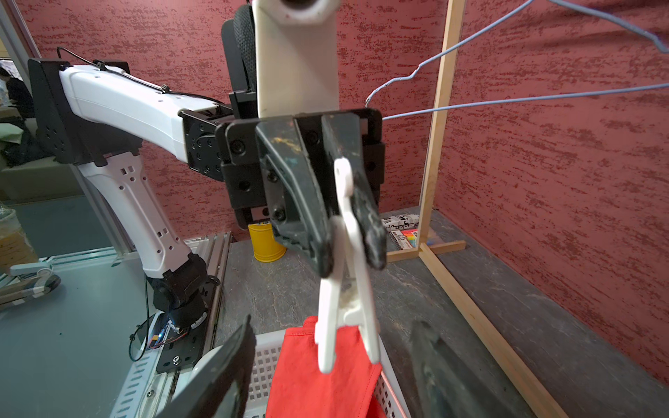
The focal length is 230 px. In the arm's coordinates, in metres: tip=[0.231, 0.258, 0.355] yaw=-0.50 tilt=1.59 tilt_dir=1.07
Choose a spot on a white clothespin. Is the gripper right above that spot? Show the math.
White clothespin: pixel (346, 231)
Going straight down, the gripper lands at: (331, 338)
Offset right in the image ≈ 0.006 m
Offset up in the image ≈ 0.006 m
Image right, in the arm's axes = (cos(yaw), sin(yaw)) = (cos(-0.50), sin(-0.50)) = (0.878, -0.479)
Image up, in the arm's axes = (-sin(yaw), cos(yaw)) = (0.479, 0.878)
Move = offset right × image right + offset up × image up = 0.006 × (0.878, -0.479) + 0.006 × (0.479, 0.878) = (0.008, 0.002) m
Goal = tip + move = (0.231, 0.258) + (0.008, 0.002) = (0.239, 0.260) m
Distance to move = √(0.008² + 0.002²) = 0.008 m
Lined up (within 0.02 m)? 0.008 < 0.02, so yes
